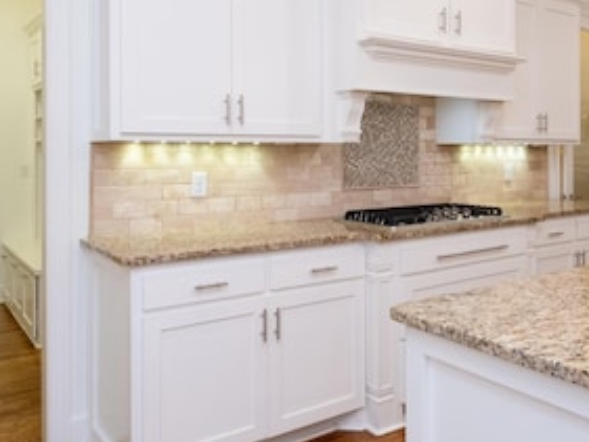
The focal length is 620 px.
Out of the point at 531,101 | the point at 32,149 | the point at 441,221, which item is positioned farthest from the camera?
the point at 32,149

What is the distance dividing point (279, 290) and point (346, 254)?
35cm

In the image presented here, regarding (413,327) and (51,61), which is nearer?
(413,327)

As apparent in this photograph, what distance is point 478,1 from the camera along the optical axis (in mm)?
3106

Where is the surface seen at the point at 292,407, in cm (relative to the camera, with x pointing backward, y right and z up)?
(-263, 1, -76)

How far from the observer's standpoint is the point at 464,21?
306 cm

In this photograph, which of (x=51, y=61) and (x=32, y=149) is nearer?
(x=51, y=61)

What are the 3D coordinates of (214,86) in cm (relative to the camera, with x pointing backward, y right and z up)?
(-261, -33, 57)

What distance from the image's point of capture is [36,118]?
204 inches

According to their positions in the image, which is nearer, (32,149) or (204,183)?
(204,183)

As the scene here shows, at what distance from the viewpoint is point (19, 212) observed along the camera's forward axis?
5.49m

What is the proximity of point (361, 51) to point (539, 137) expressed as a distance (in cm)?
169

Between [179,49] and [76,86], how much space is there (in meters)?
0.46

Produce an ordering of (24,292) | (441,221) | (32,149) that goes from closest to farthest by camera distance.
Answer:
1. (441,221)
2. (24,292)
3. (32,149)

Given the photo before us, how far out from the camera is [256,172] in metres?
3.07

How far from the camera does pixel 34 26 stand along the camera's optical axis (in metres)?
5.02

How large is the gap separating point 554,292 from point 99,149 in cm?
196

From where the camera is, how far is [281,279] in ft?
8.31

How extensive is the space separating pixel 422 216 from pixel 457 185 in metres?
0.82

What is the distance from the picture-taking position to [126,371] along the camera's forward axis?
7.67 ft

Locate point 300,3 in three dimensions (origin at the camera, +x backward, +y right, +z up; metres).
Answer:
(-2.80, 0.04, 1.02)

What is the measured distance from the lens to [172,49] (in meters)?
2.51

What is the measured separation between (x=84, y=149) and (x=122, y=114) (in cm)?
33
